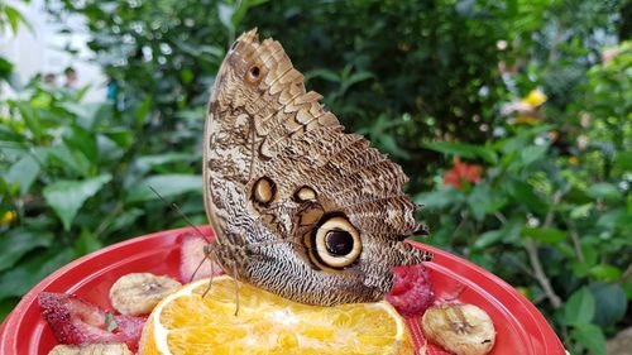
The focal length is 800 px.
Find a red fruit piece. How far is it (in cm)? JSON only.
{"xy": [86, 321], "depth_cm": 23.2}
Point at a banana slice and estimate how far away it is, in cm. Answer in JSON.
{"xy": [140, 292], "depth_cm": 24.7}
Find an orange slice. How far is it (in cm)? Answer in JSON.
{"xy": [268, 324], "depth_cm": 23.5}
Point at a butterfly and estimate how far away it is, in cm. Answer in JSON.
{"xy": [297, 188], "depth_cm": 24.4}
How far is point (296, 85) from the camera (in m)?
0.23
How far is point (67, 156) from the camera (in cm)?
33.9
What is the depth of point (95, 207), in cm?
36.1
